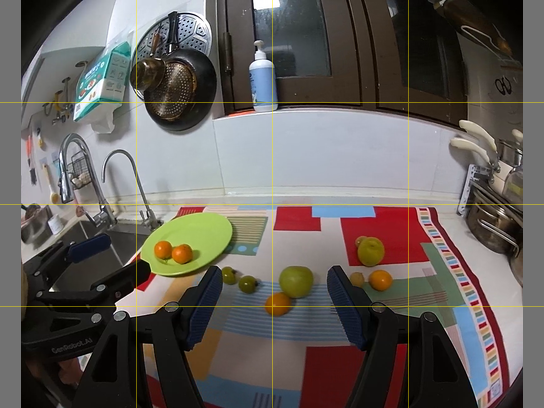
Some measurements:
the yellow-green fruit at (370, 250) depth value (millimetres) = 289
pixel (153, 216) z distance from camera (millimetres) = 500
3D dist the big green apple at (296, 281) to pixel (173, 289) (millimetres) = 215
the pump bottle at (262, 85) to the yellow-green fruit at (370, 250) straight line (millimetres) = 412
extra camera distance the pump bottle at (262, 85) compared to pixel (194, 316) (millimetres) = 299
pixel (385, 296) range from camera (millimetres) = 246
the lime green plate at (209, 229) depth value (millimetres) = 437
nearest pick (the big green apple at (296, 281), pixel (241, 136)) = big green apple at (296, 281)
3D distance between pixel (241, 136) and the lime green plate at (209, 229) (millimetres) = 236
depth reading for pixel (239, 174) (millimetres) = 492
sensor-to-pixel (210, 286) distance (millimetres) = 96
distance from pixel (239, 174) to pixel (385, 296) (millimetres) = 430
